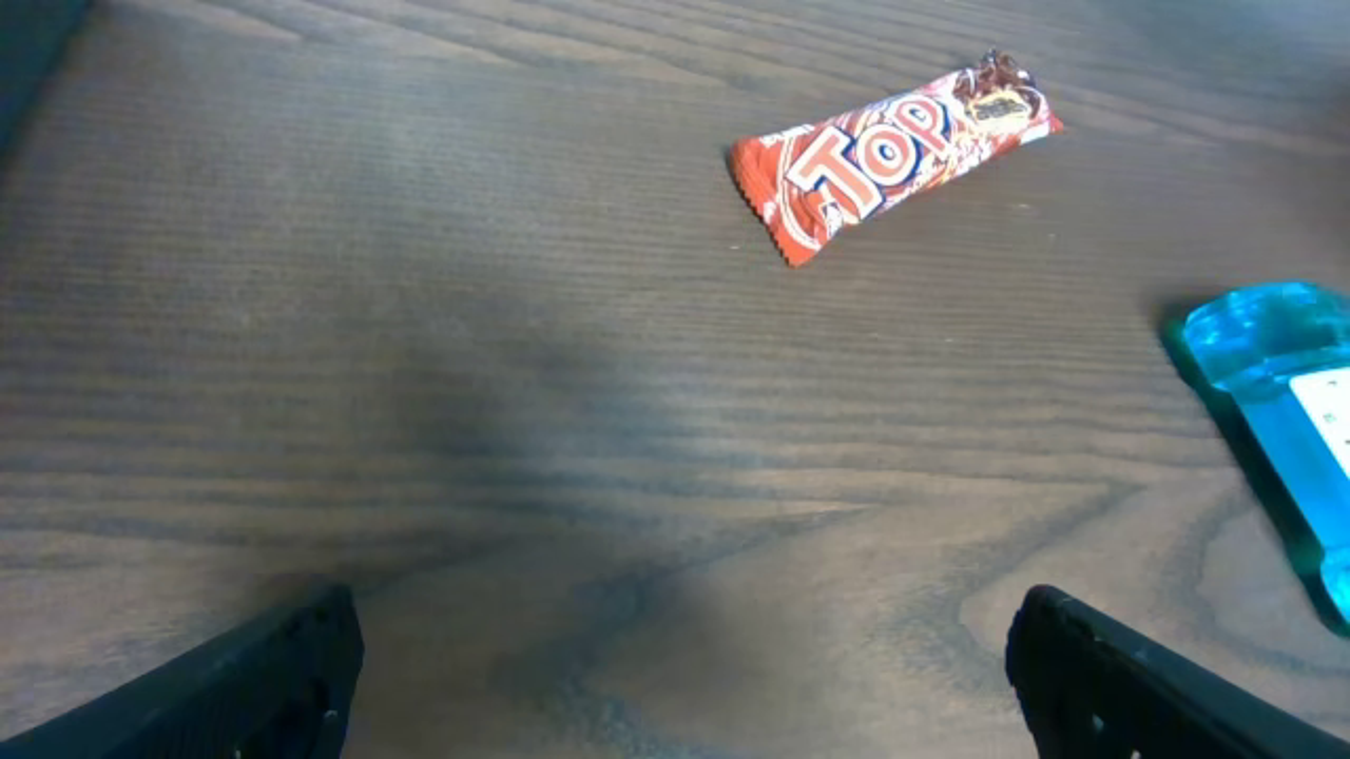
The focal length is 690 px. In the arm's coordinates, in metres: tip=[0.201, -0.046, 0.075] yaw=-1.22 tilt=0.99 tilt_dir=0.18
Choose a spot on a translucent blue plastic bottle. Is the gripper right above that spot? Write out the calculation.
Translucent blue plastic bottle: at (1268, 336)
Spot straight below the gripper: (582, 682)
Offset right in the image ≈ 0.252 m
Offset up in the image ≈ 0.128 m
Image right, in the arm's axes = (cos(yaw), sin(yaw)) = (cos(-1.22), sin(-1.22)) = (0.344, -0.939)
Image up, in the arm's axes = (-sin(yaw), cos(yaw)) = (0.939, 0.344)
Move = offset right × image right + offset up × image up = 0.252 × (0.344, -0.939) + 0.128 × (0.939, 0.344) = (0.207, -0.193) m
New position = tip + move = (0.201, -0.046) + (0.207, -0.193) = (0.408, -0.239) m
Length of the move = √(0.207² + (-0.193)²) = 0.283 m
Lined up (within 0.02 m)? 0.283 ≥ 0.02, so no
